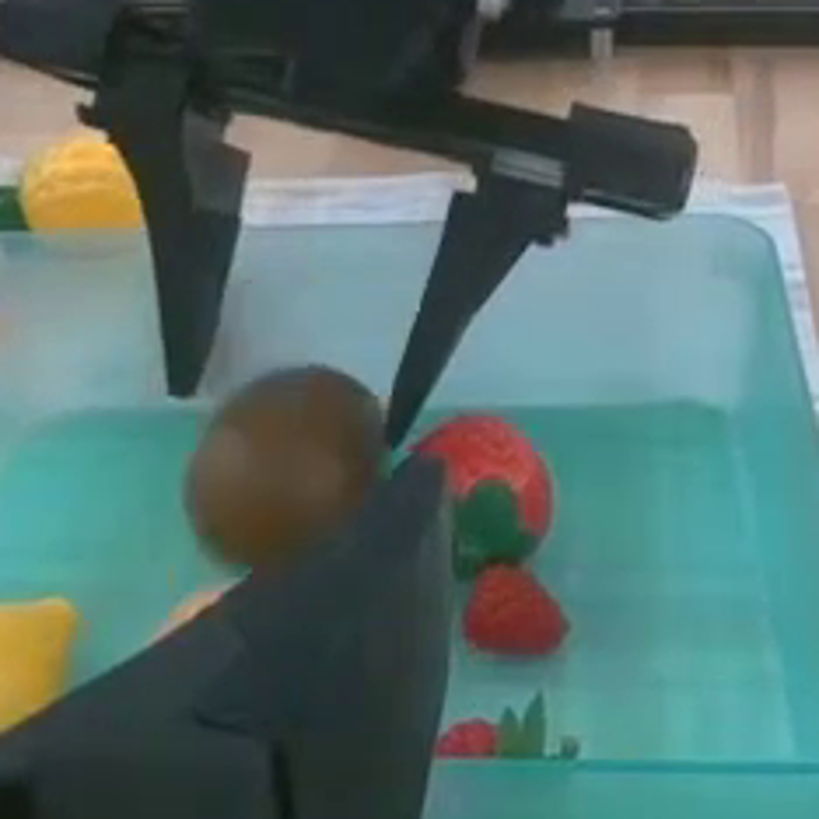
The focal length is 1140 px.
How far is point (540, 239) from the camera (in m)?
0.291
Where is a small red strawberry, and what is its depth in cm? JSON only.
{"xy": [512, 614], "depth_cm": 29.1}
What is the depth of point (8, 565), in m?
0.336
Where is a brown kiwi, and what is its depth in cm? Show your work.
Position in the image: (288, 463)
Opposite edges: (193, 522), (376, 400)
Apparent size = √((376 - 193)² + (522 - 400)²) = 220 px
Actual size ≈ 5.9 cm
Distance = focal length × actual size / apparent size = 1140 × 5.9 / 220 = 30.6 cm
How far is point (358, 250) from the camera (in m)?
0.356
